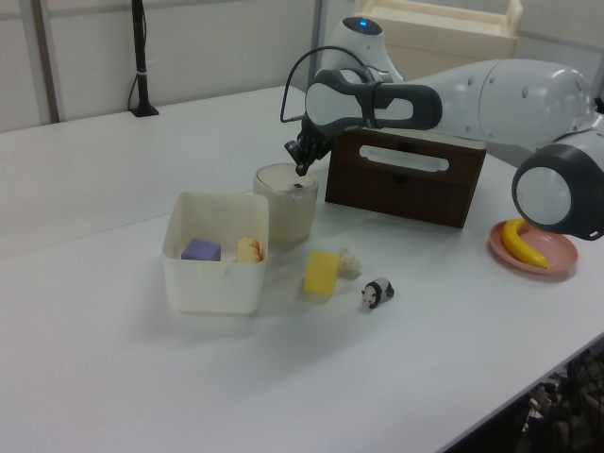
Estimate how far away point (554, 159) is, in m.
0.636
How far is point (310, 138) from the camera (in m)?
1.122
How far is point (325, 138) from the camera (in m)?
1.102
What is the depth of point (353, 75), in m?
0.907
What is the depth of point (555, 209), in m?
0.636
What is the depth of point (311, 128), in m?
1.092
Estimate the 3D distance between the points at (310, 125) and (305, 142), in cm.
4.5
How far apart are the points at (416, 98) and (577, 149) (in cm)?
22.3
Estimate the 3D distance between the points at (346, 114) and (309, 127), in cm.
22.8
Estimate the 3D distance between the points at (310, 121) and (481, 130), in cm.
40.1
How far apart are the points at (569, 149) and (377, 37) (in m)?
0.415
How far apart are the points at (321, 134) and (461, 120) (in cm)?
37.0
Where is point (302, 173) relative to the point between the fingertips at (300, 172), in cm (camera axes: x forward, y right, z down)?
-1.3, 0.4, 0.3
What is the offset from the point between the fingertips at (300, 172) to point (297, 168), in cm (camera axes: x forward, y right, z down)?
-2.1, -0.6, -0.6
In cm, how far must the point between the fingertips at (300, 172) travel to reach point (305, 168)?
2.5
